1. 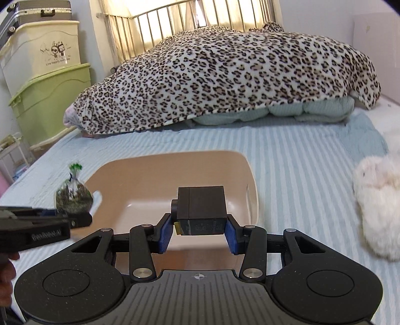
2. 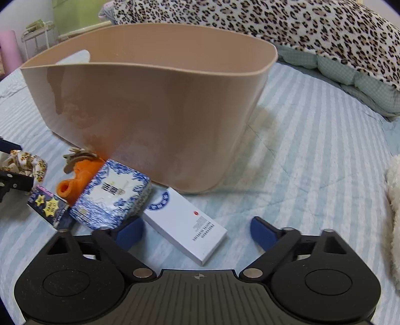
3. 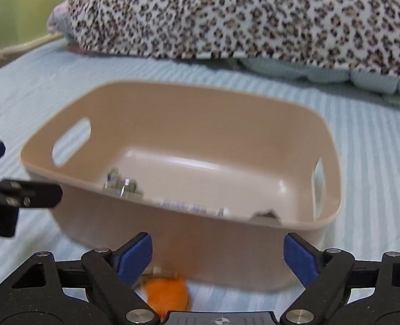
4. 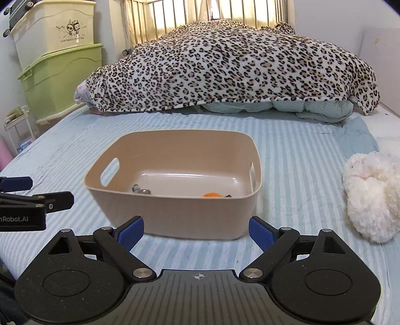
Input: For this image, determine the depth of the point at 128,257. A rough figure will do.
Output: 7 centimeters
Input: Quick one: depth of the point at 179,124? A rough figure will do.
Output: 69 centimeters
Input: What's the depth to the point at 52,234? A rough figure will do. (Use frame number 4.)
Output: 31 centimeters
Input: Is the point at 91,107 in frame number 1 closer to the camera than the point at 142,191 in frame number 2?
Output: no
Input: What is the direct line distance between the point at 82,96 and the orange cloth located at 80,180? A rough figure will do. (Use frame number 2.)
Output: 7 centimeters
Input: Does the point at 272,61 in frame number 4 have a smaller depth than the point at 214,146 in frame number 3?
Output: no
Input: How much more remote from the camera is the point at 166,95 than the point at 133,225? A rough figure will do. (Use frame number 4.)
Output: 62 centimeters
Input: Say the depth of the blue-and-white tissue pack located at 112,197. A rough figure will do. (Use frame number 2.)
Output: 13 centimeters
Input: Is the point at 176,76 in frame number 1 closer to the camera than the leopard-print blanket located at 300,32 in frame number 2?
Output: no
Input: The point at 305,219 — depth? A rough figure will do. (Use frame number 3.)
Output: 27 centimeters
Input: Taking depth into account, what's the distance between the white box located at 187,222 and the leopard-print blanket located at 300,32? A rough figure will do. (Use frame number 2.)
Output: 59 centimeters
